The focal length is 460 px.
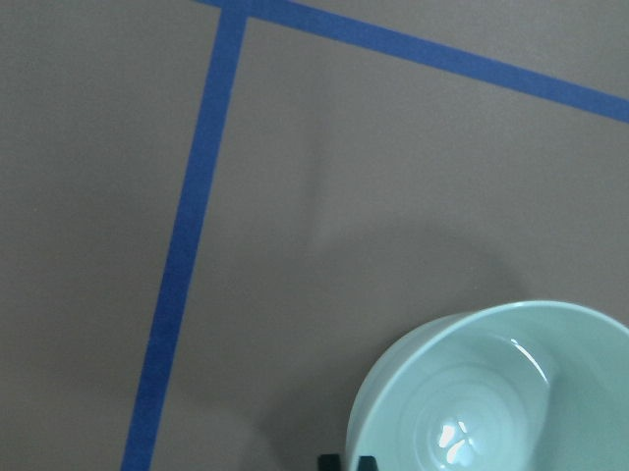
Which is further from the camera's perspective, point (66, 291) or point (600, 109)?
point (600, 109)

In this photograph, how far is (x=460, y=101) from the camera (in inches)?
7.41

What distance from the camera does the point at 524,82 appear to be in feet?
0.633

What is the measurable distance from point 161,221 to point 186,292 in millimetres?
28

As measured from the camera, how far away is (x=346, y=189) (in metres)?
0.181

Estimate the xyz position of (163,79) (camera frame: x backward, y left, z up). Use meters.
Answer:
(-0.171, 0.057, 0.059)

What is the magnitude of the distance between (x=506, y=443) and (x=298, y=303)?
0.357 ft

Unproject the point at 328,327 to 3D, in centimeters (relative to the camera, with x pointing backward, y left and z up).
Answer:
(-17.9, -0.5, -3.5)

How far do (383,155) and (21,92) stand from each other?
13.6 cm

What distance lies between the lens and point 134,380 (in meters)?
0.171

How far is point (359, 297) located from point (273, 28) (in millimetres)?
111

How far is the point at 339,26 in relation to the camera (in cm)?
18.2

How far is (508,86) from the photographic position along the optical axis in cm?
19.2

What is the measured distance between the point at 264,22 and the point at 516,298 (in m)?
0.153

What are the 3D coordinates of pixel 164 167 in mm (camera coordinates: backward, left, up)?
(-171, 56, 27)

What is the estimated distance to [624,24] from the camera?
0.658 feet

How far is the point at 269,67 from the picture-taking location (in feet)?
0.580

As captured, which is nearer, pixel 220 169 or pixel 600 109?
pixel 220 169

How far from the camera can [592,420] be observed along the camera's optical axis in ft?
0.608

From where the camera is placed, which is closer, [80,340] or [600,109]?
[80,340]

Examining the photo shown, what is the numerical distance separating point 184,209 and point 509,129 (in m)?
0.137
